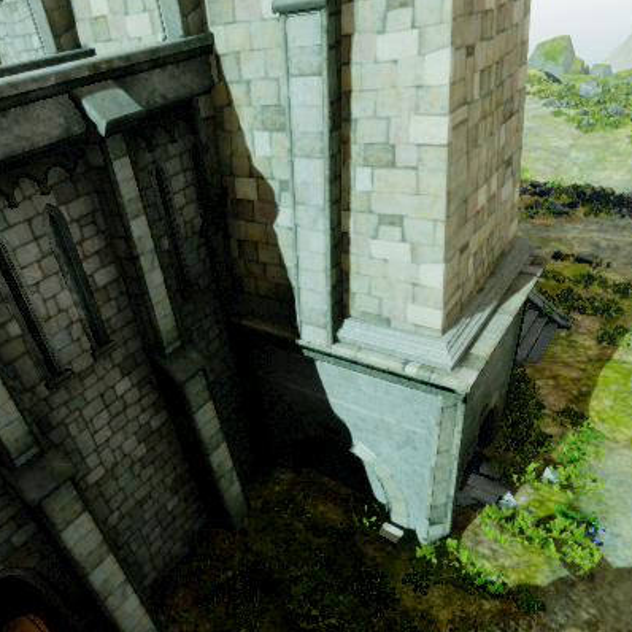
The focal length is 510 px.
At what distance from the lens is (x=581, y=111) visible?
123ft

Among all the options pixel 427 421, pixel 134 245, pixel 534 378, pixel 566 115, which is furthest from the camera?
pixel 566 115

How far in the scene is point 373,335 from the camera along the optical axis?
9.50m

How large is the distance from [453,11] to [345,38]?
1.51m

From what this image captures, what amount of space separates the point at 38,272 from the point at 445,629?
9859 mm

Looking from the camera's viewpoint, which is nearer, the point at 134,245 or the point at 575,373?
the point at 134,245

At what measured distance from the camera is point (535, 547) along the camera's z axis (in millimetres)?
11383

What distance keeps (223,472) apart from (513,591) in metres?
6.41

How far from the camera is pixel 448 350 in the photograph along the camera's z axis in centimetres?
890

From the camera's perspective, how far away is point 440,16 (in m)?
7.17

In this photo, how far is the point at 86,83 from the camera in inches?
280

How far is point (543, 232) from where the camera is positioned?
84.1 feet

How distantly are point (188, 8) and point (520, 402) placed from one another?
1208 centimetres

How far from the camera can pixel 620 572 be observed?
36.1 feet

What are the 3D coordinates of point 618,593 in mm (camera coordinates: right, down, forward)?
(6001, 5641, 10617)

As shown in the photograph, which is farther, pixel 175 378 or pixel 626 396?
pixel 626 396

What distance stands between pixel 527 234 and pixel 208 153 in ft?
64.9

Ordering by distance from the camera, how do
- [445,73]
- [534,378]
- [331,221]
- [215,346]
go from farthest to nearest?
[534,378], [215,346], [331,221], [445,73]

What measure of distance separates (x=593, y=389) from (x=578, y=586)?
253 inches

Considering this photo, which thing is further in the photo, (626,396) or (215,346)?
(626,396)

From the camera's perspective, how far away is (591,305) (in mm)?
19598

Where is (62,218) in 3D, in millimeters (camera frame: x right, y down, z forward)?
(-3869, -1460, 7444)

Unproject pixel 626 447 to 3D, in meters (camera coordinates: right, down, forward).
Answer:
(7.64, 3.38, 13.61)
